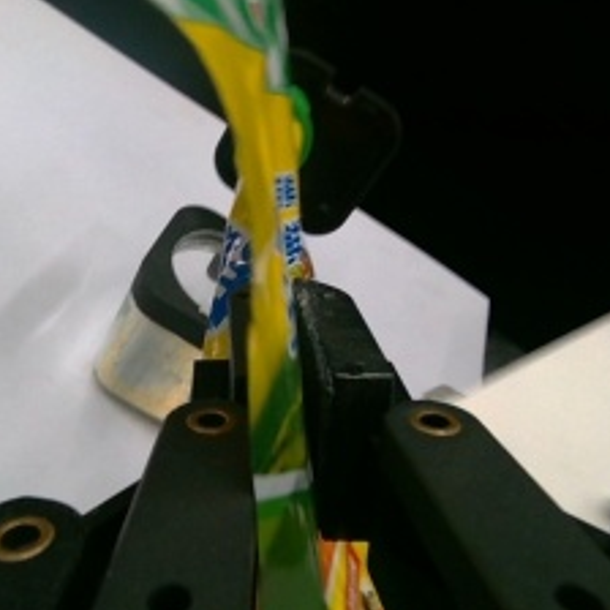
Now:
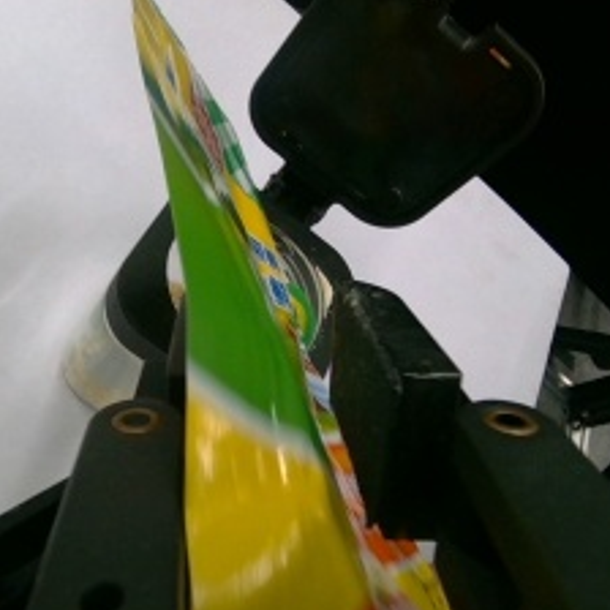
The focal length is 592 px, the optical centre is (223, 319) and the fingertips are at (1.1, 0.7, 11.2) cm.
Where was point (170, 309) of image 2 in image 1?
[187, 303]
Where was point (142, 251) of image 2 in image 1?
[152, 260]
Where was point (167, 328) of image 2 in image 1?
[192, 322]
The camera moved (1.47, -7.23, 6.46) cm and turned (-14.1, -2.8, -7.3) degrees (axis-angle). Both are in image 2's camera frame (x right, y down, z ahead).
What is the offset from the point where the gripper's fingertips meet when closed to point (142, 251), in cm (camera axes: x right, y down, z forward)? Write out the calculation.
Same point in image 1: (152, 260)
Lens distortion: small
Corrected for the turn = (152, 260) rotated by (14.1, 2.8, 7.3) degrees = (196, 100)
Disparity in y = 100 - 251 = -151 px
Pixels from centre = 100 - 319 = -219 px
Depth = (focal length * move down - pixels from centre * move ahead) / disparity = (592 * (-7.23) - (-219) * 6.46) / (-151) = (-4280.16 - (-1414.74)) / (-151) = -2865.42 / (-151) = 19.0 cm
Right of the camera = (x - centre x) * depth / focal length = (142 - 223) * 19.0 / 592 = -2.6 cm
Down from the camera = (y - centre y) * depth / focal length = (251 - 319) * 19.0 / 592 = -2.2 cm
From the fingertips = (right, down, depth) - fingertips = (-2.6, -2.2, 19.0) - (1.1, 0.7, 11.2) = (-3.7, -2.9, 7.8) cm
Is that point where the fingertips would close? no
